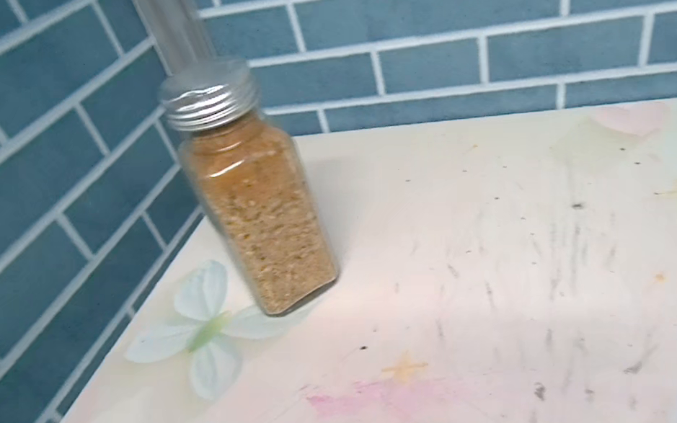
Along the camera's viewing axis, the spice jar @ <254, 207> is 254 mm out.
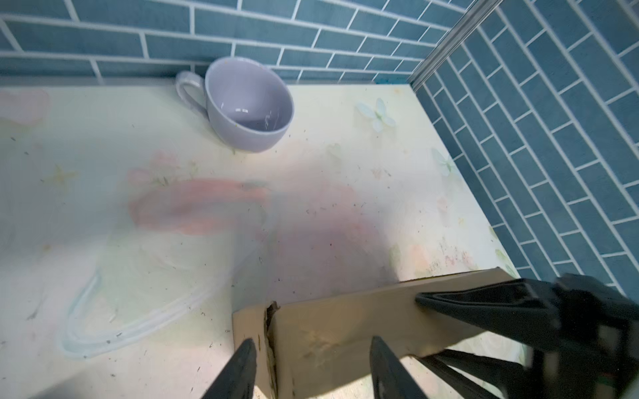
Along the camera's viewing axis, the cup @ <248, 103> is 360 mm out.
